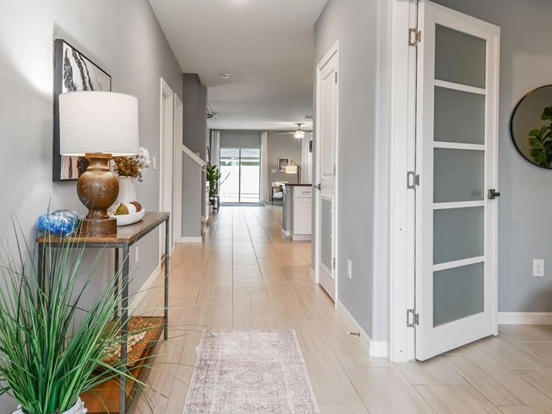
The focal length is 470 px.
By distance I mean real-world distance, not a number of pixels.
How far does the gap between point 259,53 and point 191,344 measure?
4.03 meters

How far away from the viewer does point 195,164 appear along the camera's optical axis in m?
6.80

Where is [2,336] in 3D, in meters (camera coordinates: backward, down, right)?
(-1.12, 0.32, -0.67)

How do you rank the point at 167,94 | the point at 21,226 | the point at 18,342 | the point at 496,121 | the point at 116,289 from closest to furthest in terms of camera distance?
the point at 18,342, the point at 21,226, the point at 116,289, the point at 496,121, the point at 167,94

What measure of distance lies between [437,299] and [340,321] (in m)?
0.79

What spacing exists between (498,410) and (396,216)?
0.96 meters

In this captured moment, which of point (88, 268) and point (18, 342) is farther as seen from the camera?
point (88, 268)

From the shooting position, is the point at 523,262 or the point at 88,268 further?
the point at 523,262

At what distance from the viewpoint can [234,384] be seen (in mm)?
2271

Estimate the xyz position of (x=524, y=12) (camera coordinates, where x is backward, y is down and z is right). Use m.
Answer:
(-3.25, -1.33, 1.66)

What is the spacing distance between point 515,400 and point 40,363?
203 cm

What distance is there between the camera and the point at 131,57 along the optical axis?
3288 mm

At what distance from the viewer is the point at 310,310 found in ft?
11.6

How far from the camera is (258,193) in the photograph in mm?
15876

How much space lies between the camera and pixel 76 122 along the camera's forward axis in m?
1.61

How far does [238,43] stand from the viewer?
5.22m

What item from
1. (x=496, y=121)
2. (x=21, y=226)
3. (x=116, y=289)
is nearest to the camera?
(x=21, y=226)

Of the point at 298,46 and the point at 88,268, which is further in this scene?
the point at 298,46

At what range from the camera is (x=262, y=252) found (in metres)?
5.97

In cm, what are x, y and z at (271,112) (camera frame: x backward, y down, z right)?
(-1130, -232, -14)

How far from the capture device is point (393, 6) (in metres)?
2.50

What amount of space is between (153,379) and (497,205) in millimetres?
2345

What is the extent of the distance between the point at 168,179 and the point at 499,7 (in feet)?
11.5
